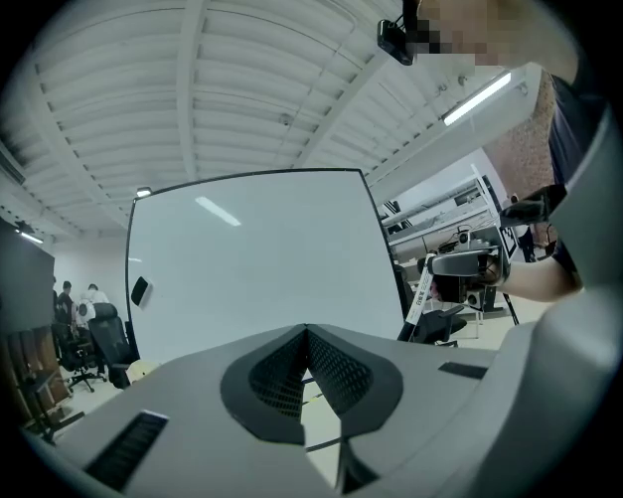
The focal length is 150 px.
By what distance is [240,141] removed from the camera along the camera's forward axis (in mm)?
1549

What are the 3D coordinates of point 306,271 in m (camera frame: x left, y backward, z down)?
(0.019, -0.585, 0.090)

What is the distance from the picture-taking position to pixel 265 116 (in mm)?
1322

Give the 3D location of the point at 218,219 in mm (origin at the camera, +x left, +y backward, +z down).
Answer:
(379, -545, -121)

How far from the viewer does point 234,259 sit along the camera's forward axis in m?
0.53

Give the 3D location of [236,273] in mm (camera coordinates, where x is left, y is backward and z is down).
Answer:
(276, -519, 93)

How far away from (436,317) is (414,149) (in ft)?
8.85

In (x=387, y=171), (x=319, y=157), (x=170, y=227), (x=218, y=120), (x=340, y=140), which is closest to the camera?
(x=170, y=227)

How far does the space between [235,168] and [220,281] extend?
7.060 feet

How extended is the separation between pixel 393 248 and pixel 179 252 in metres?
5.05

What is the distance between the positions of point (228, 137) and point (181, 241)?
169.3 cm

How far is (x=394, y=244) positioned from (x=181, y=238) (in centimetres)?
494.0

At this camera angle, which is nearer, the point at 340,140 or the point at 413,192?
the point at 340,140

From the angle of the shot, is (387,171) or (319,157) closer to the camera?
(319,157)

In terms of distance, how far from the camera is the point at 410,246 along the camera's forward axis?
13.050 feet

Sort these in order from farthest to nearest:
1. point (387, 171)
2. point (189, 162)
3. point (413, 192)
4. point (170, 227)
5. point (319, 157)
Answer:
point (413, 192), point (387, 171), point (319, 157), point (189, 162), point (170, 227)

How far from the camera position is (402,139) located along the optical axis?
203.7 cm

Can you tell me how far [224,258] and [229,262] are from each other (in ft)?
0.08

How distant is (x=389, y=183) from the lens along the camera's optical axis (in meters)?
3.10

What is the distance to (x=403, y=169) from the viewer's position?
273.6cm

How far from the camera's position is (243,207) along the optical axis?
1.911ft

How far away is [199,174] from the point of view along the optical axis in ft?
5.94

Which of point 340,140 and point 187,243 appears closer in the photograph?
point 187,243
